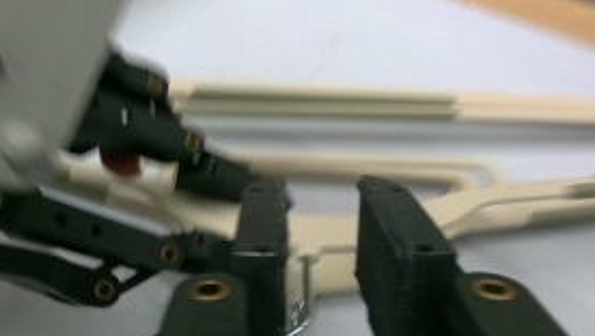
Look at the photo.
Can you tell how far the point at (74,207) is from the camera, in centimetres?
About 12.8 cm from the camera.

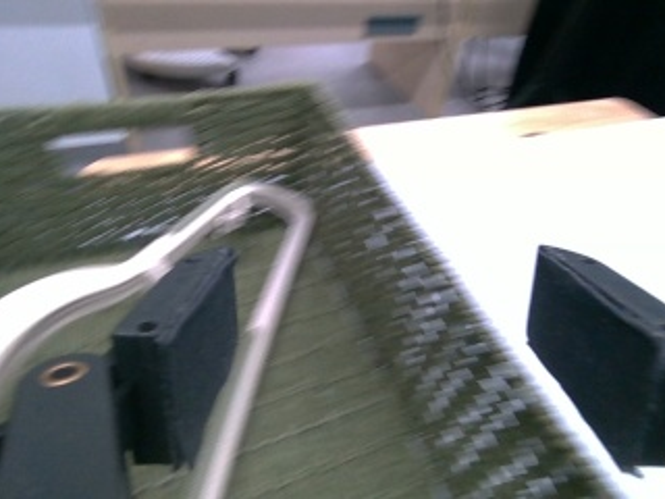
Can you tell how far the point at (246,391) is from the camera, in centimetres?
About 26.4 cm from the camera.

